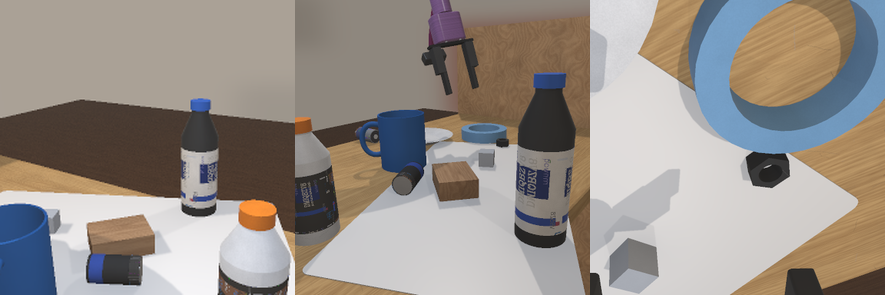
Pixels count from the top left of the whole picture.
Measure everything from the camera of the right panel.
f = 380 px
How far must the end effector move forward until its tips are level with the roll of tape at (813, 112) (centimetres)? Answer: 11.6 cm
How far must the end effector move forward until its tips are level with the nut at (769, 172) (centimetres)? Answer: 13.6 cm
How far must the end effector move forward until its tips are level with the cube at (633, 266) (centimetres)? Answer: 12.3 cm
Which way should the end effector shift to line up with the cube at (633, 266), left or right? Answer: Left
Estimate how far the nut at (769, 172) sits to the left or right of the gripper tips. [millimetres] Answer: Right by 53 mm
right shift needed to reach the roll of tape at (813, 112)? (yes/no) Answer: Yes
